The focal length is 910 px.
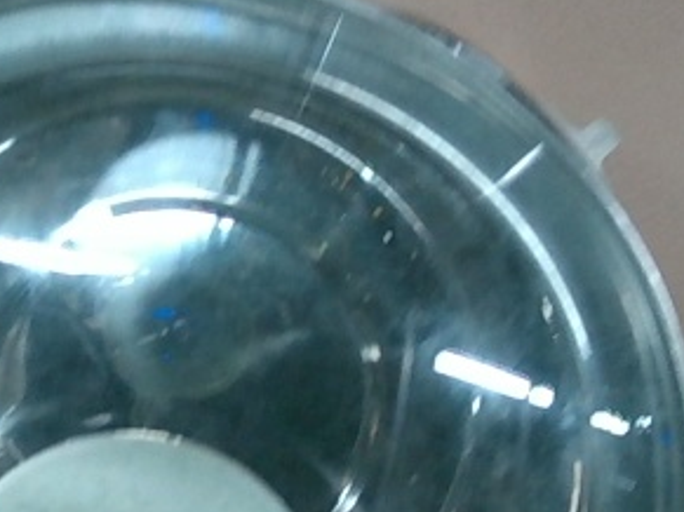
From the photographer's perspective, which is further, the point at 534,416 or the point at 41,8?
the point at 534,416

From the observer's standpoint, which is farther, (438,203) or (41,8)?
(438,203)

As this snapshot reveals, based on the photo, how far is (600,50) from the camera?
334 mm

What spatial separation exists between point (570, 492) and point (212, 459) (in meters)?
0.10

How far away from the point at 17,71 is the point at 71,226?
5.0cm

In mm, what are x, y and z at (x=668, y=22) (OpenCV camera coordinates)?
(112, -81, 336)

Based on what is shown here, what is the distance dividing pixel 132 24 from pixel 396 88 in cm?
5.6

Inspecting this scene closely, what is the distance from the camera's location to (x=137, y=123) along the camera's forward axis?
7.98 inches

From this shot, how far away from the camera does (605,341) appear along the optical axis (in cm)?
20.8

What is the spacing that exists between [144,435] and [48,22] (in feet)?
0.26

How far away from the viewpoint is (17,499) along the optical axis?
15.0cm

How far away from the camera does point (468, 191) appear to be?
207 millimetres

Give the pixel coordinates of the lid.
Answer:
(182, 285)

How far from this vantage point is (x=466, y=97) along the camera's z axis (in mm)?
196

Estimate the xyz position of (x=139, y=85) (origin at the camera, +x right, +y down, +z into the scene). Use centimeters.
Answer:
(-4.3, -3.6, 19.0)

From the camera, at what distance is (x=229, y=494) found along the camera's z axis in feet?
0.52

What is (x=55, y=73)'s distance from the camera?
180 millimetres
